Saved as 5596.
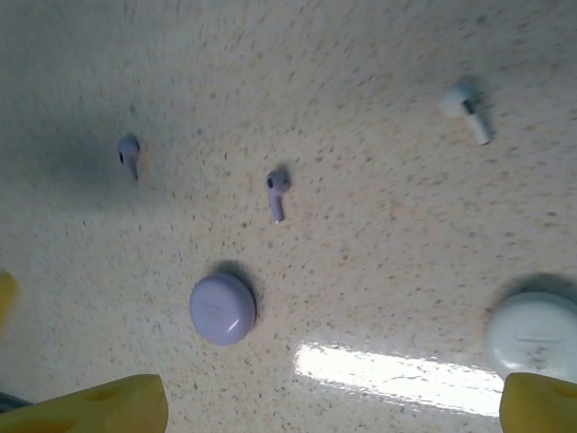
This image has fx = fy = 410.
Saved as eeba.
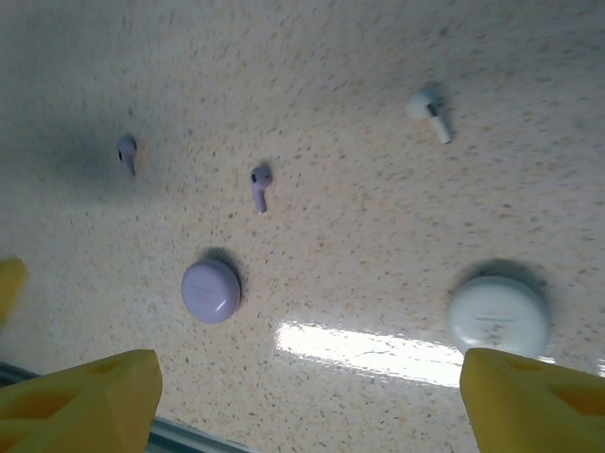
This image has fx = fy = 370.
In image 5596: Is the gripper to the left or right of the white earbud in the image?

left

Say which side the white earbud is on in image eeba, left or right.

right

